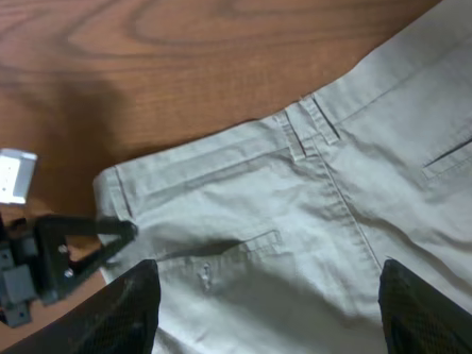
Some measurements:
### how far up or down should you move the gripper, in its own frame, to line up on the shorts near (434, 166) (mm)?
down: 52 millimetres

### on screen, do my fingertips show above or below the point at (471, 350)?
above

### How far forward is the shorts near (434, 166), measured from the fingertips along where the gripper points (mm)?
about 190 millimetres

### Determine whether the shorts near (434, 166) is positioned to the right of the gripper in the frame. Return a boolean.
true

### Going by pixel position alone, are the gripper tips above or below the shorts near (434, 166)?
below

